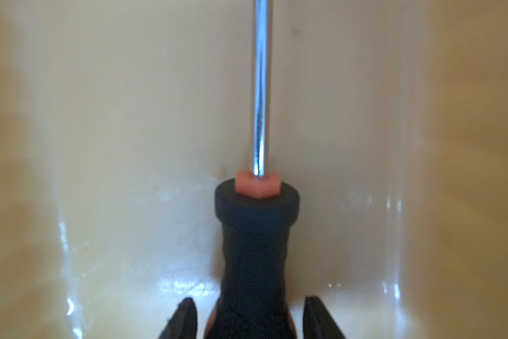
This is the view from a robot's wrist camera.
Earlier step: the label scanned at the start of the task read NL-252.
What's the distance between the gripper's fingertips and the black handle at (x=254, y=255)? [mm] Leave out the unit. 22
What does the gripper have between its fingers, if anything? The black handle of what looks like a screwdriver is between the gripper's fingers, though it's hard to tell if they are gripping it.
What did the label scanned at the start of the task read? The label scanned at the start of the task read NL-252.
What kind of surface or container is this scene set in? It is set in what looks like a glossy cream-coloured tray or bin with raised sides.
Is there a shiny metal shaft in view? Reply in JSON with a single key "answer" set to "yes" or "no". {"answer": "yes"}
